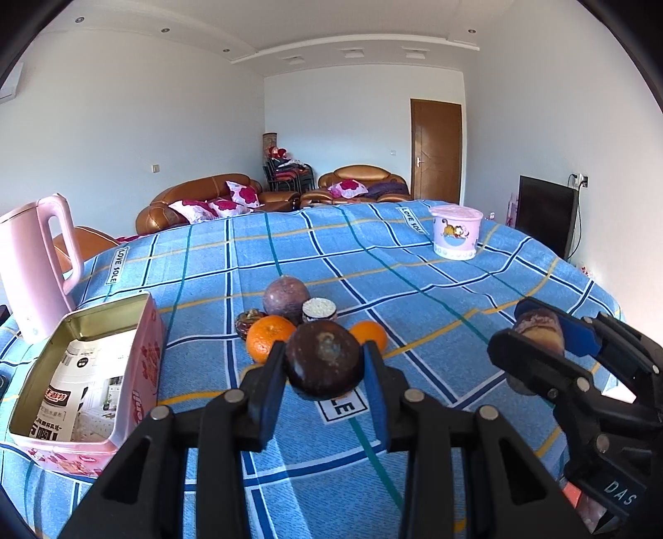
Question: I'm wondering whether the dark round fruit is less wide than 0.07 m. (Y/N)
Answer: Y

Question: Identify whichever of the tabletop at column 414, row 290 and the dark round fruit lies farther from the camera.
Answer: I'd go with the tabletop.

